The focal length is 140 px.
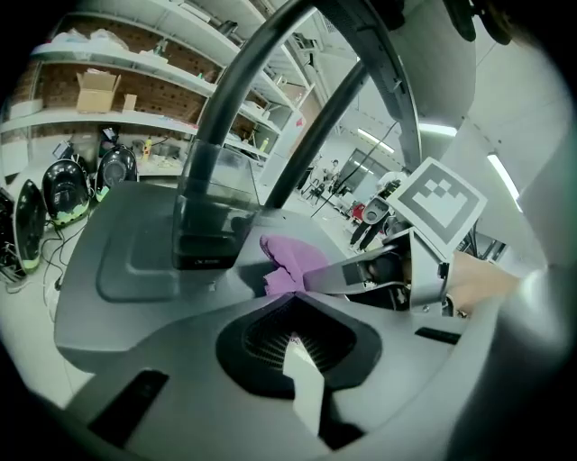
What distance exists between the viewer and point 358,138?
4545 millimetres

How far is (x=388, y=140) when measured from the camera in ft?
10.915

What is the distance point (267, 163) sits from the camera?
7.256ft

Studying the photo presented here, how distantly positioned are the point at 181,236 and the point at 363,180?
19.870 feet

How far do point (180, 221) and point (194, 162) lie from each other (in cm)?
5.6

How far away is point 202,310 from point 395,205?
187mm

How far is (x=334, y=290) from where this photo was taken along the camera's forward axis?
121mm

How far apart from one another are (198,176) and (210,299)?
11.3 cm

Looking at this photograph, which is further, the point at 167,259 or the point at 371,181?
the point at 371,181

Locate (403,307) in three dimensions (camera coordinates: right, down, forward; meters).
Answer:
(0.099, 0.072, 0.090)

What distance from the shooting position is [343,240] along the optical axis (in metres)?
2.596

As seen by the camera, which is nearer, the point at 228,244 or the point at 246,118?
the point at 228,244

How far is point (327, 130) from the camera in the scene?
0.273 m

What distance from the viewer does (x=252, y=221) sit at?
117 millimetres

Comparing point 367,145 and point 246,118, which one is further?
point 367,145

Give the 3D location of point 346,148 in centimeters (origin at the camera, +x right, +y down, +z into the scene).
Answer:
(220.7, -316.4, 481.8)

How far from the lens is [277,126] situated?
199.5cm
